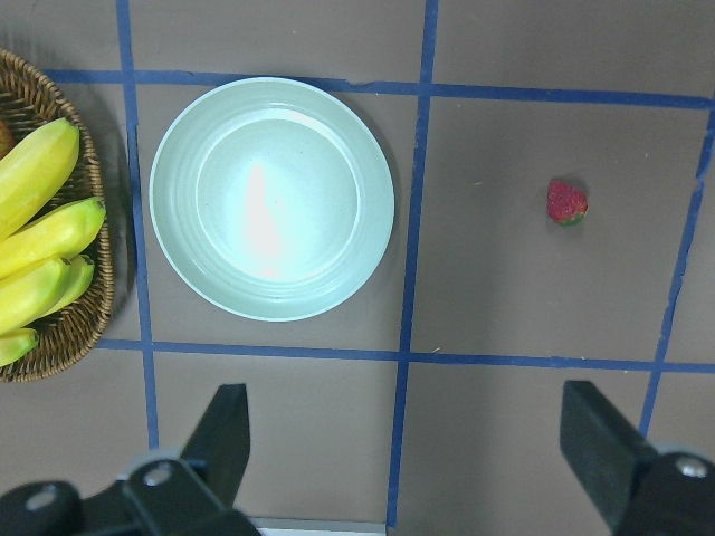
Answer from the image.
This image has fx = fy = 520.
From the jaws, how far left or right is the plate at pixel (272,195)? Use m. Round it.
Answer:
Left: 0.10 m.
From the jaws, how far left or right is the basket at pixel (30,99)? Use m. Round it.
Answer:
Left: 0.28 m.
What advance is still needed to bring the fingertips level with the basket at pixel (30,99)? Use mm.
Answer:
Roughly 274 mm.
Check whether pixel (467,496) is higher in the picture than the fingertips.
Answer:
No.
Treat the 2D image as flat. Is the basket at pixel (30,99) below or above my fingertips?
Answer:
Above.
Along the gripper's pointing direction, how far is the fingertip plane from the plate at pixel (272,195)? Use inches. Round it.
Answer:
Roughly 11 in.
